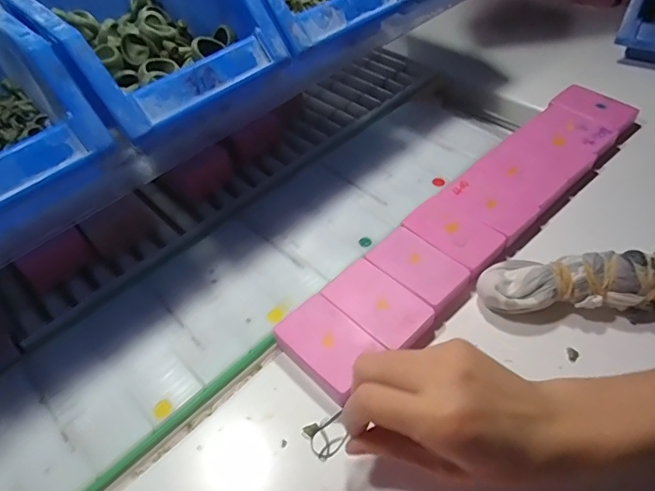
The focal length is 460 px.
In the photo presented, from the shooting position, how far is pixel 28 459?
0.281 meters

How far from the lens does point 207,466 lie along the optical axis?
278 mm

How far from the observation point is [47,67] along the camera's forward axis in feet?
0.813

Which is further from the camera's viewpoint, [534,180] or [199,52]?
[534,180]

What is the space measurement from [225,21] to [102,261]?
21.6 cm

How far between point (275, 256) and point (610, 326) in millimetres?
245

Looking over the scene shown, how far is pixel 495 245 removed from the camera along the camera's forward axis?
0.351 meters

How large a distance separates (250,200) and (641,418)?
324 millimetres

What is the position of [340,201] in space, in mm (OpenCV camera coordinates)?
(12, -39, 407)

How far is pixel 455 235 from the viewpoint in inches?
14.03

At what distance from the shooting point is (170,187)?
17.58 inches

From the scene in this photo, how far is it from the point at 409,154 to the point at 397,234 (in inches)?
4.47

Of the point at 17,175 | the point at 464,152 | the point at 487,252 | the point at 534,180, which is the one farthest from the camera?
the point at 464,152

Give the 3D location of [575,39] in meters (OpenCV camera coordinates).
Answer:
(0.309, -0.256, 0.575)

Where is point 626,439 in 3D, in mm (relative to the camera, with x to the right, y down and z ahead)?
(142, 92, 220)

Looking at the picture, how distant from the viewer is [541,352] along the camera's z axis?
310 millimetres

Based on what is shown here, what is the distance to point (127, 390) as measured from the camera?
1.002 ft

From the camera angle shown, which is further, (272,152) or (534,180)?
(272,152)

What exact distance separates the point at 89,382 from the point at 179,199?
184 mm

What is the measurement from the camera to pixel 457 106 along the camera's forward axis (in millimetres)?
514

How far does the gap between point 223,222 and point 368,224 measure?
0.127m

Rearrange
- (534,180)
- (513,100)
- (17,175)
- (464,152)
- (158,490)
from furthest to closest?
(513,100) → (464,152) → (534,180) → (158,490) → (17,175)

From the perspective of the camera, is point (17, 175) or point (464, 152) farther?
point (464, 152)
